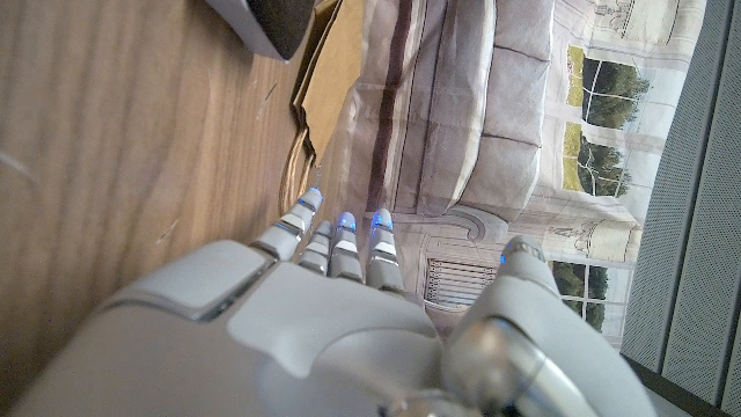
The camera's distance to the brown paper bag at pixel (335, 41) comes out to 0.254m.
